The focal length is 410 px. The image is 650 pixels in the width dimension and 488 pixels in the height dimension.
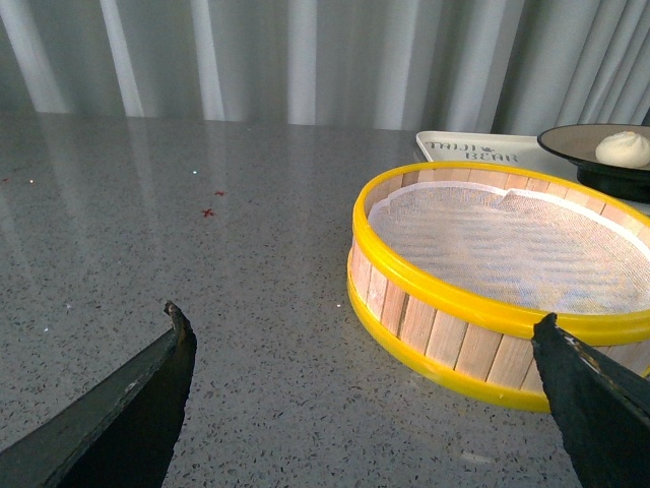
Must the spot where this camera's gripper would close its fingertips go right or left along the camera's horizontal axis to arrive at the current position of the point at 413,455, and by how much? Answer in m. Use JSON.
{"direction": "right", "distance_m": 0.036}

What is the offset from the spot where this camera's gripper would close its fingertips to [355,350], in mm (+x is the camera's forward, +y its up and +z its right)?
(160, -43, 12)

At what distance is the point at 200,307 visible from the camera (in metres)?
0.290

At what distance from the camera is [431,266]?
0.955 ft

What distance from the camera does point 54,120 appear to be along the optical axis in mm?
663

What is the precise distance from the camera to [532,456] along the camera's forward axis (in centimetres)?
20.6

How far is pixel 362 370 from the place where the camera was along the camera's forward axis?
24.9 centimetres

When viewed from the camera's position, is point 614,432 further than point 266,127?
No

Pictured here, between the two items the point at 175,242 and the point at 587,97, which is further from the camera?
the point at 587,97

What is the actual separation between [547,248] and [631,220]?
6.1cm

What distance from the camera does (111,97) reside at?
0.698m

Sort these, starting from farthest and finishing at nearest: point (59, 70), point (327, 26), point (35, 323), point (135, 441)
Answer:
point (59, 70) → point (327, 26) → point (35, 323) → point (135, 441)

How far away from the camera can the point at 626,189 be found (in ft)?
1.492

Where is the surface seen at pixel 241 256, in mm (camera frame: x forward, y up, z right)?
(348, -6, -71)

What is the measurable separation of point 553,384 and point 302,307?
215 mm

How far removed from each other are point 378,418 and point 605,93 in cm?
70.1

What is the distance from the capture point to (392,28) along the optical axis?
0.618m

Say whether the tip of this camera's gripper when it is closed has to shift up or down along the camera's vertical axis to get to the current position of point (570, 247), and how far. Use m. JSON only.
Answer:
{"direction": "up", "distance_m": 0.023}

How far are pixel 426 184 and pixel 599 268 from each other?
0.499 ft

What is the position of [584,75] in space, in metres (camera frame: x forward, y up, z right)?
(0.638, 0.277, 0.414)

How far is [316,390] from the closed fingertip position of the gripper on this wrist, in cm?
14.6

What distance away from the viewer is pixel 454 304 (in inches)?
8.24

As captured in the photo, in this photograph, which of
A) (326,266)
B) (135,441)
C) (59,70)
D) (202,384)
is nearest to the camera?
(135,441)

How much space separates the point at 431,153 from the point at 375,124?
137mm

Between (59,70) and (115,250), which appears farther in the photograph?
(59,70)

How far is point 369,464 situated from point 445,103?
64.3 cm

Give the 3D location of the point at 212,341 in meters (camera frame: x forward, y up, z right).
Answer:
(0.263, -0.059, -0.073)
